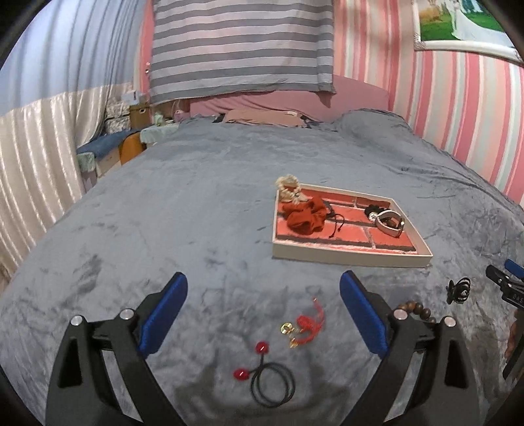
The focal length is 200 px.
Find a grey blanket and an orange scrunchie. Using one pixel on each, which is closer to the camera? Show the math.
Grey blanket: at (190, 206), depth: about 44.2 cm
Orange scrunchie: at (306, 218), depth: about 36.2 cm
Depths: 36.2 < 44.2
Answer: orange scrunchie
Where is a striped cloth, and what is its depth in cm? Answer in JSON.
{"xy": [212, 48], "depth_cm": 130.4}
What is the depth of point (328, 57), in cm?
128.8
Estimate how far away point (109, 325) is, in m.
0.056
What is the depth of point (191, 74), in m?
1.430
